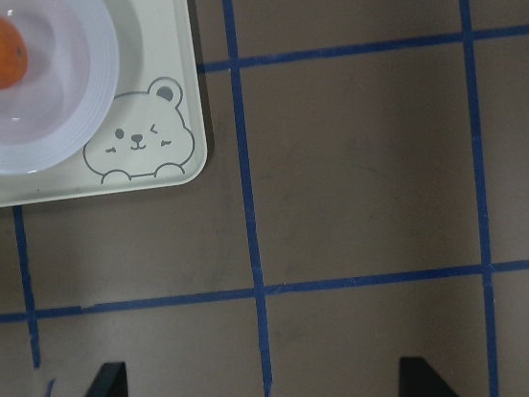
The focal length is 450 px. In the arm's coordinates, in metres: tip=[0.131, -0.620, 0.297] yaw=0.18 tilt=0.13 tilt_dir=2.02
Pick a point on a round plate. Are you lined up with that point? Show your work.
Round plate: at (21, 128)
Spot straight below the gripper: (250, 265)
Error right in the image ≈ -0.234 m
Error up in the image ≈ 0.149 m
Image right, in the arm's axes = (cos(yaw), sin(yaw)) = (cos(0.18), sin(0.18)) = (0.984, 0.179)
Image up, in the arm's axes = (-sin(yaw), cos(yaw)) = (-0.179, 0.984)
Move = error right × image right + error up × image up = -0.234 × (0.984, 0.179) + 0.149 × (-0.179, 0.984) = (-0.257, 0.105) m
Target = tip + move = (0.131, -0.620) + (-0.257, 0.105) = (-0.126, -0.515) m
Distance to move = √((-0.257)² + 0.105²) = 0.278 m
Lined up (within 0.02 m)? 0.278 ≥ 0.02, so no
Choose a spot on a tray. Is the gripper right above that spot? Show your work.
Tray: at (149, 143)
Spot straight below the gripper: (250, 265)
Error right in the image ≈ -0.101 m
Error up in the image ≈ 0.131 m
Image right, in the arm's axes = (cos(yaw), sin(yaw)) = (cos(0.18), sin(0.18)) = (0.984, 0.179)
Image up, in the arm's axes = (-sin(yaw), cos(yaw)) = (-0.179, 0.984)
Move = error right × image right + error up × image up = -0.101 × (0.984, 0.179) + 0.131 × (-0.179, 0.984) = (-0.123, 0.111) m
Target = tip + move = (0.131, -0.620) + (-0.123, 0.111) = (0.008, -0.509) m
Distance to move = √((-0.123)² + 0.111²) = 0.166 m
Lined up (within 0.02 m)? 0.166 ≥ 0.02, so no
